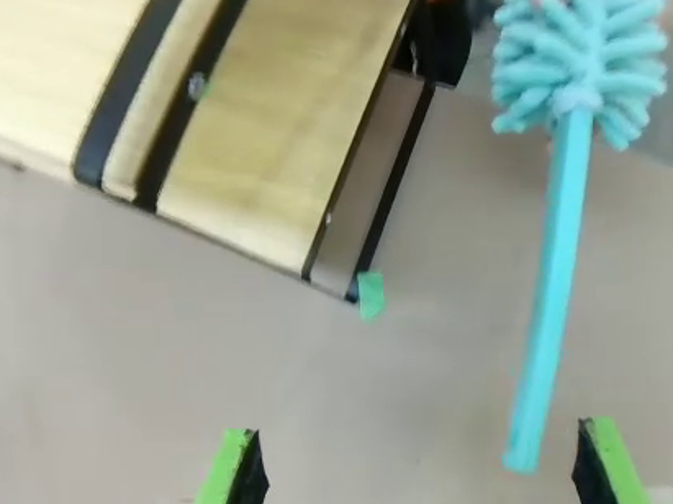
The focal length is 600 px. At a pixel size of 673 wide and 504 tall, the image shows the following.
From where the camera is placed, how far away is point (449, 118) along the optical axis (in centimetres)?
50.2

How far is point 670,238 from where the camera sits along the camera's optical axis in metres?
0.430

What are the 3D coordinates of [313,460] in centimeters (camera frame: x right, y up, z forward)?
(-2.1, -17.7, 48.8)

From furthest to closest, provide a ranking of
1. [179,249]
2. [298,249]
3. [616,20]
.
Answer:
1. [179,249]
2. [298,249]
3. [616,20]

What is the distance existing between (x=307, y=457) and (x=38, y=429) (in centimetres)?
31.4

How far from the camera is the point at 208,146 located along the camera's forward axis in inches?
14.75

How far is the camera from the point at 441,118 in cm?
50.4

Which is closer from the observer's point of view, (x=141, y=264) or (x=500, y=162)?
(x=500, y=162)

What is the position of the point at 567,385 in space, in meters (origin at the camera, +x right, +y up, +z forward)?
(0.181, -0.105, 0.437)

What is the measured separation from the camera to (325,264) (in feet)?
1.680

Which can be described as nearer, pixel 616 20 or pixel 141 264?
pixel 616 20

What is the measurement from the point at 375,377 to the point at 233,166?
0.218 m

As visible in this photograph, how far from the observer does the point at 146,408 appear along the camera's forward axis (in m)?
0.542

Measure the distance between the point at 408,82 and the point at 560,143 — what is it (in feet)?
1.103

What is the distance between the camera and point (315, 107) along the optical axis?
35.7cm

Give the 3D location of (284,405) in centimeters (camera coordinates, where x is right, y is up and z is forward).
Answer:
(-4.6, -13.2, 50.3)

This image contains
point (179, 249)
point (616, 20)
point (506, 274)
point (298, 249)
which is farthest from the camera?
point (179, 249)

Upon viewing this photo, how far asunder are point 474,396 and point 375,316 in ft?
0.343

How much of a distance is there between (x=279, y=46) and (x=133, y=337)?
327 mm

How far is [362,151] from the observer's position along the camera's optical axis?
520 millimetres

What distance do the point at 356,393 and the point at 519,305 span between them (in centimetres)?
15.3

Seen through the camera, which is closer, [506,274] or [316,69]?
[316,69]

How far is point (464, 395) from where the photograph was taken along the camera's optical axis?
46.1 cm
